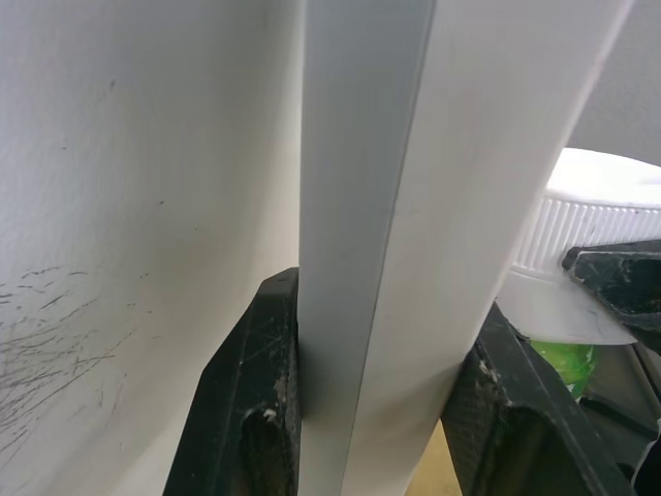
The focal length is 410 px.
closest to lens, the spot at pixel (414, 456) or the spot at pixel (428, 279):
the spot at pixel (428, 279)
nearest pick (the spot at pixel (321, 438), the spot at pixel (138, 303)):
the spot at pixel (321, 438)
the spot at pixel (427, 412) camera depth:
72 mm
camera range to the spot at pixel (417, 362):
63 mm
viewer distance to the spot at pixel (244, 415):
56 mm
